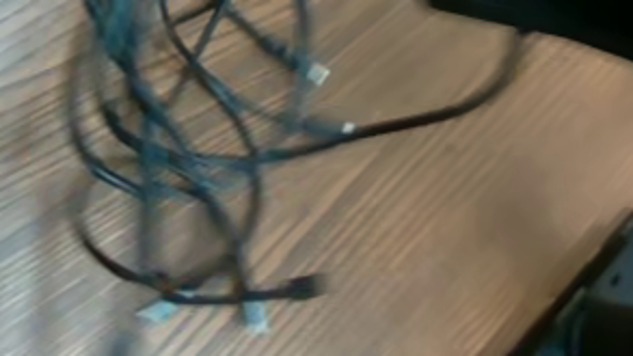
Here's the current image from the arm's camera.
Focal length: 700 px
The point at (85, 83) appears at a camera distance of 0.400 metres.
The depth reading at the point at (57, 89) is 0.391 metres.
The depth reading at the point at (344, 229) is 0.491 metres.
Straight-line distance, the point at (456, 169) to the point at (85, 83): 0.289 metres.
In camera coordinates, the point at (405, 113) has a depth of 0.526 metres.
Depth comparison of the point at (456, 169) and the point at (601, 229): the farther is the point at (601, 229).
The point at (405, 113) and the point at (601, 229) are 0.248 metres apart.
